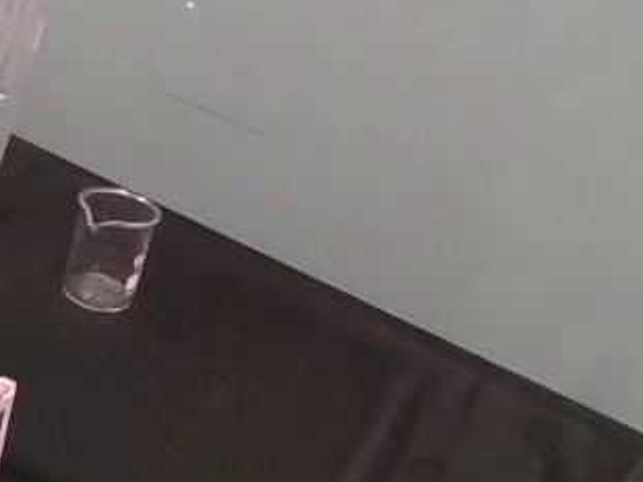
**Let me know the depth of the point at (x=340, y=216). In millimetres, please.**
It's about 779 millimetres away.

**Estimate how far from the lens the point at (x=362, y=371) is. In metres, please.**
Its depth is about 0.425 metres.

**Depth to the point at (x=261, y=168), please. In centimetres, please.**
Looks like 78.5 centimetres.

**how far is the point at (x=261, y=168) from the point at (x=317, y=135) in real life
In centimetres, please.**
Around 6.6 centimetres.

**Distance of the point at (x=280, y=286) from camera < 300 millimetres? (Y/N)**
N

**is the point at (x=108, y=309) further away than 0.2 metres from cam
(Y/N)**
Y

